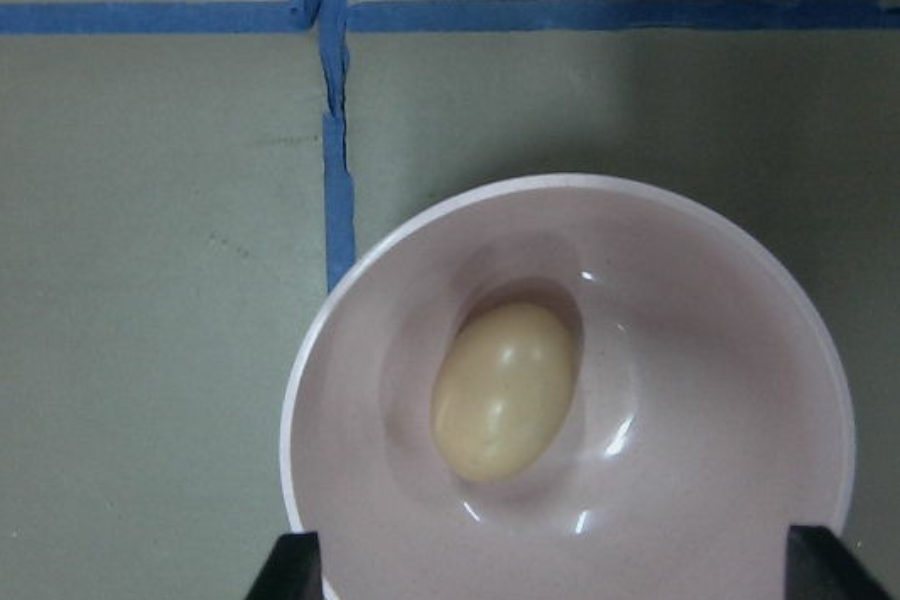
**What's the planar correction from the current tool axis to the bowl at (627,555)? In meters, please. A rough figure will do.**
Right: 0.03 m; down: 0.04 m

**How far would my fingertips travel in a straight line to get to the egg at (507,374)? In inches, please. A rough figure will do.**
Roughly 3 in

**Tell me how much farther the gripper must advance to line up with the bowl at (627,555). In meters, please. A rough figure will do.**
Roughly 0.09 m

